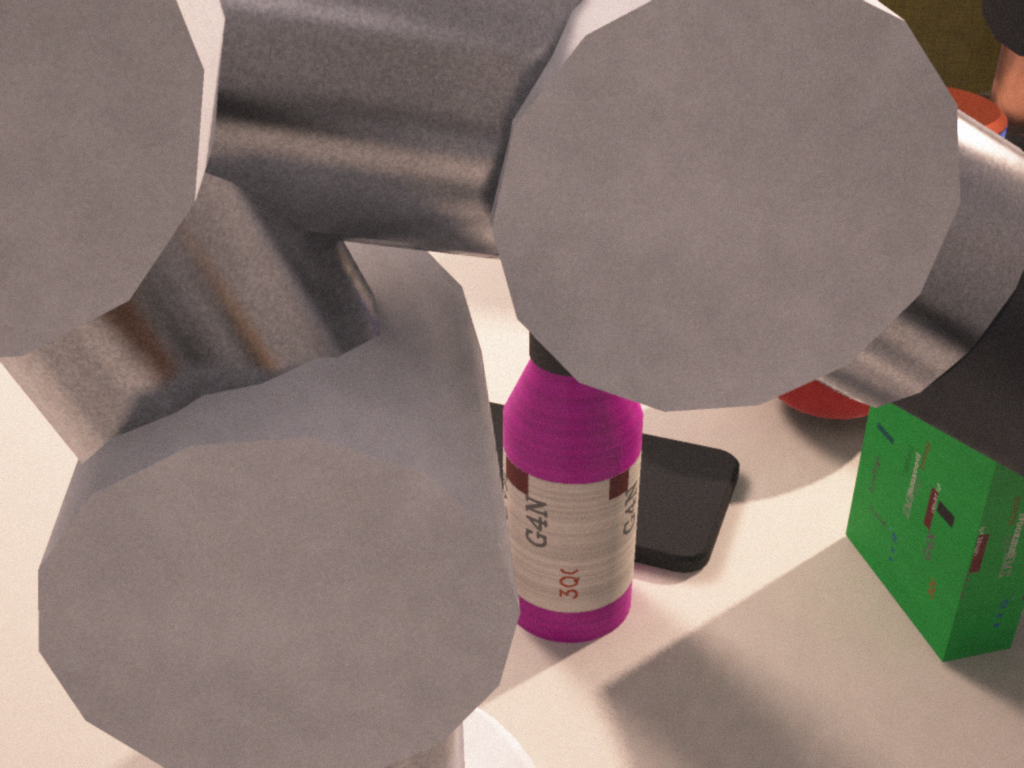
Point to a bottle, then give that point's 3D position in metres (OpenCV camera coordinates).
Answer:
[570,500], at (0.019, 0.038, 0.385)

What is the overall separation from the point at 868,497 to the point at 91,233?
0.35 meters

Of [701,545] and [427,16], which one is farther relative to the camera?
[701,545]

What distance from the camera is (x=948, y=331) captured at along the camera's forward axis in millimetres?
237

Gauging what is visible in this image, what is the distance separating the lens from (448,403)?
226 millimetres

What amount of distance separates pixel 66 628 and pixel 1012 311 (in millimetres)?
194

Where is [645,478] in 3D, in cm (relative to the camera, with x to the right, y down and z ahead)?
(5.6, 4.0, 48.8)

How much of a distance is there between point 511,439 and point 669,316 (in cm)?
16.9

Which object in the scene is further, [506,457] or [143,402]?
[506,457]

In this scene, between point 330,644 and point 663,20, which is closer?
point 663,20

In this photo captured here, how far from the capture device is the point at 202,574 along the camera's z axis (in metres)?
0.20

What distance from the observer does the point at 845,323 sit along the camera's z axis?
0.747 feet

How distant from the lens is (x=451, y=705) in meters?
0.23

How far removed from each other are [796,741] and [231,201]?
27.7 centimetres

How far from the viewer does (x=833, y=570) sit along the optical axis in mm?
452

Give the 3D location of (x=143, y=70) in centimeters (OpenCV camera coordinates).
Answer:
(-4.9, -4.2, 15.6)

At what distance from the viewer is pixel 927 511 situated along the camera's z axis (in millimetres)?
406

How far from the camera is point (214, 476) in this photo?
0.632 feet
